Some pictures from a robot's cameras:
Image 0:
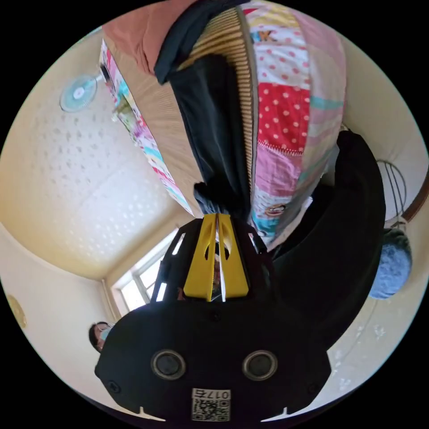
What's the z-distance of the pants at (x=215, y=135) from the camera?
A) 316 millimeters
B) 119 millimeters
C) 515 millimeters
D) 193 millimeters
D)
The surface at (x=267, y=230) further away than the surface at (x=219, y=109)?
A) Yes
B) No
A)
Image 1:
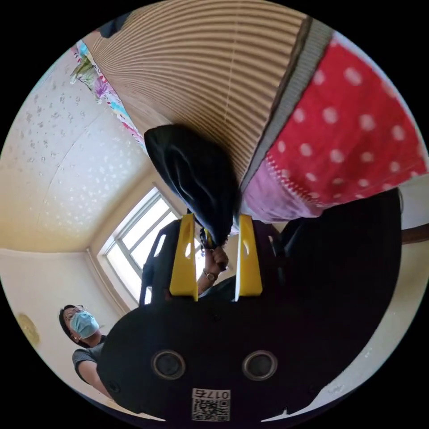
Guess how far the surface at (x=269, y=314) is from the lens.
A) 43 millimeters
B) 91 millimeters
A)
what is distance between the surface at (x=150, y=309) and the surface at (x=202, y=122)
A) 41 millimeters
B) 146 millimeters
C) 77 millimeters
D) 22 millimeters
B)
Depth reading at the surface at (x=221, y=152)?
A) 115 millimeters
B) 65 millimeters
A)
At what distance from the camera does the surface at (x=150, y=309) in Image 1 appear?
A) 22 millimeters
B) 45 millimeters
B)
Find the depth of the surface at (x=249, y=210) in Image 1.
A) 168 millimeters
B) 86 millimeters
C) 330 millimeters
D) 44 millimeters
A)
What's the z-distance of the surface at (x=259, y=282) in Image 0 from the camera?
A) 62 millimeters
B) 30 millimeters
A)
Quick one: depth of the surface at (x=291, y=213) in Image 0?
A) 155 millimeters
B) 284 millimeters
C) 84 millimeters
B)
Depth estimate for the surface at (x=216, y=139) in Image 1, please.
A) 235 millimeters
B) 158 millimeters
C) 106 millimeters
C)
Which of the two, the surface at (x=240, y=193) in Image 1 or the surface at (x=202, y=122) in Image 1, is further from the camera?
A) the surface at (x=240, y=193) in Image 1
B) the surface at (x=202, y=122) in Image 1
A)
